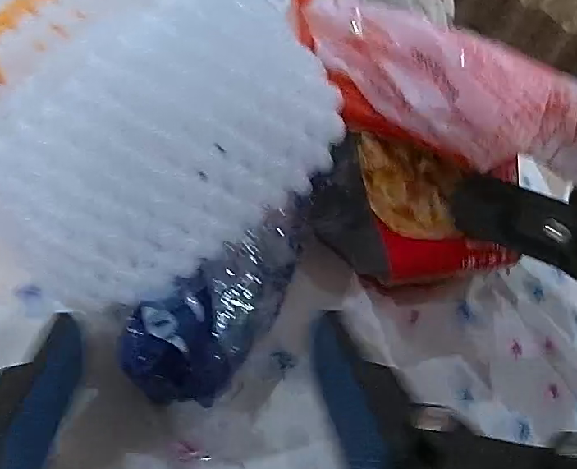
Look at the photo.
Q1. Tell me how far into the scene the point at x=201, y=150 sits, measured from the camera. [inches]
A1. 3.7

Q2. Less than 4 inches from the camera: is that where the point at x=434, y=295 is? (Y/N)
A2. N

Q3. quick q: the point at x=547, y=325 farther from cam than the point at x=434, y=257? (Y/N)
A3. Y

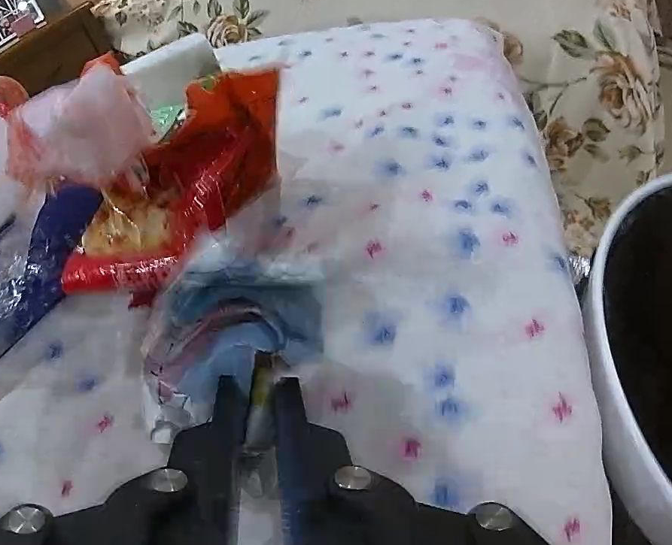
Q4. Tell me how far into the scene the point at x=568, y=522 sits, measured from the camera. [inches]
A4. 3.9

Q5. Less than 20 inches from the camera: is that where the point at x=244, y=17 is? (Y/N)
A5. N

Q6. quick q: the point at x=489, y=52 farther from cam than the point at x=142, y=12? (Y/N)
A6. N

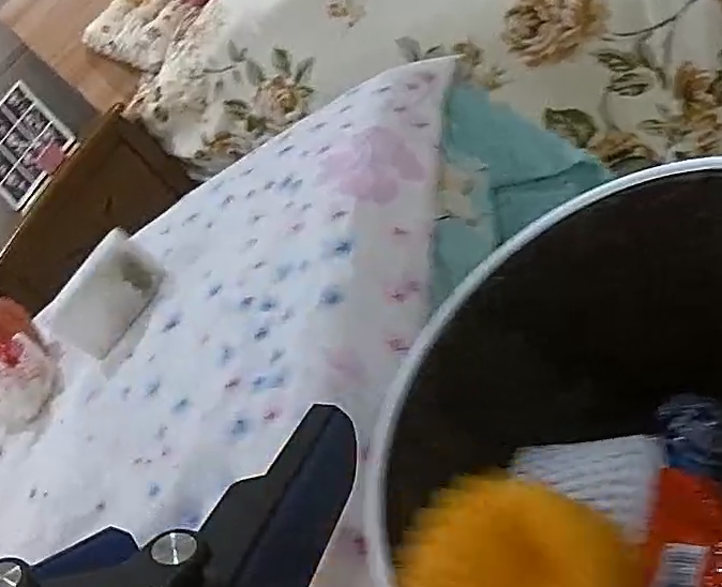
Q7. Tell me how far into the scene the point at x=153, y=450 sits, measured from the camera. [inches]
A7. 12.3

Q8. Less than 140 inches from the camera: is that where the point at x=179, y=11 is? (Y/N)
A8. Y

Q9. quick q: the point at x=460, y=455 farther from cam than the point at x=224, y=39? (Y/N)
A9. N

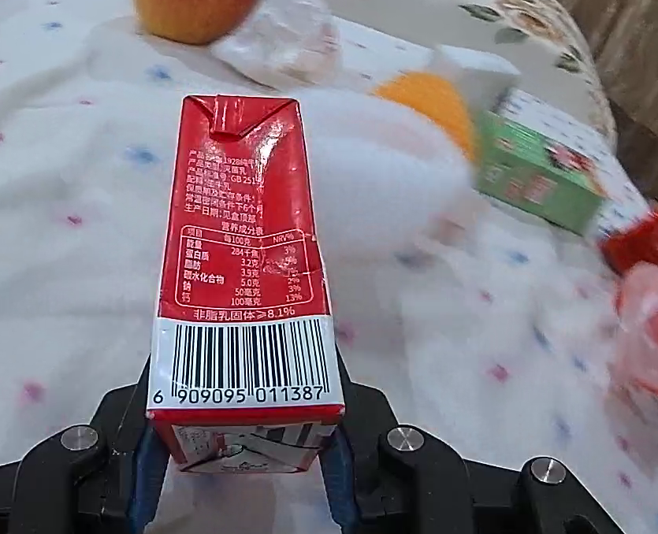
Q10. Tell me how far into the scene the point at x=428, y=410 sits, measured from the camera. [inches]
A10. 6.3

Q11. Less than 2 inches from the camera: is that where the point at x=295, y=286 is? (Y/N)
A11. N

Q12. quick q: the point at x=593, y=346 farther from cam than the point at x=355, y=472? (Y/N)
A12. Y

